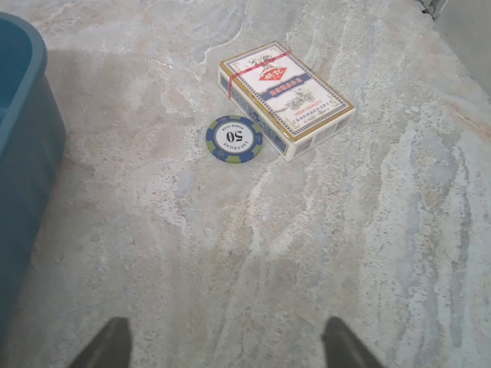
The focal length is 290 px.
- Is the teal box located at 38,66 less than 74mm from the gripper's fingertips?
- no
- How deep is the poker chip located at 234,138 relative to the fingertips, in the gripper's pointing direction?
- 129mm
- How far is the card pack located at 286,98 laterally from where the fingertips are?
- right: 42mm
- Before grasping the poker chip located at 234,138, what lateral and vertical alignment move is needed?
- right: 5mm and up: 7mm
- What's the vertical misalignment between the gripper heading and the card pack located at 286,98, seen in the wrist cam?
- up: 30mm
